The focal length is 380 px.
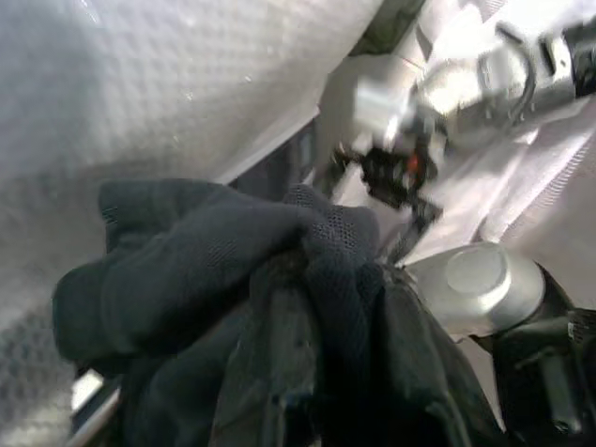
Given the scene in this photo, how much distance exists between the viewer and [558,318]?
0.283 m

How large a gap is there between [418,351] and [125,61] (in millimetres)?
137

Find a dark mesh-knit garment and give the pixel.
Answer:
(233, 270)

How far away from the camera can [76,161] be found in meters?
0.152

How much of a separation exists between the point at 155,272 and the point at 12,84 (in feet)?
0.228

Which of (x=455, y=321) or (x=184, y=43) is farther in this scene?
(x=455, y=321)

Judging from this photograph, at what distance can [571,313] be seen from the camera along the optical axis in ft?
0.917

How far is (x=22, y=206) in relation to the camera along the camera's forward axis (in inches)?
5.77

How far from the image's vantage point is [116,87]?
0.467 ft

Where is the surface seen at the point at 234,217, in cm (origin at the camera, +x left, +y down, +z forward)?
(1.6, -0.1, 9.4)

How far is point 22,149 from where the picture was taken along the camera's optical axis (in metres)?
0.129

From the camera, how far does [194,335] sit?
0.108 metres

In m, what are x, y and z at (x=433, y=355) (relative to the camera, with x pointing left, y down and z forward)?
(-0.022, 0.021, 0.060)

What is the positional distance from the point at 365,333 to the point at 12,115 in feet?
0.406

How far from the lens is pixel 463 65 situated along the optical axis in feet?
0.899

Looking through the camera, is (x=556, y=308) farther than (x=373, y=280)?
Yes

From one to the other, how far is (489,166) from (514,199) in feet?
0.186
